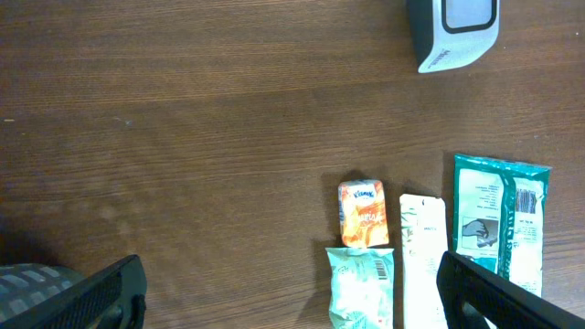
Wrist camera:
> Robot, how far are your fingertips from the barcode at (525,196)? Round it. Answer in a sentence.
The gap is 0.43 m.
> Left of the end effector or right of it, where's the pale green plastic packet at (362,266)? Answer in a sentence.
For the pale green plastic packet at (362,266), it's right.
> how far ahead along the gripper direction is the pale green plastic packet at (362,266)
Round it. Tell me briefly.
Looks like 0.19 m.
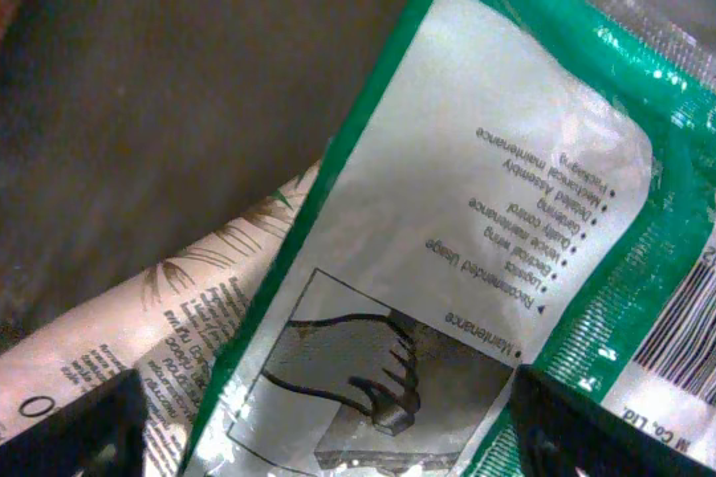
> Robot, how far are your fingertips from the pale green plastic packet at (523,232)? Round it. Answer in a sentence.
The gap is 0.05 m.
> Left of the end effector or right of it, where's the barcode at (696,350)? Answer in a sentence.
For the barcode at (696,350), it's right.
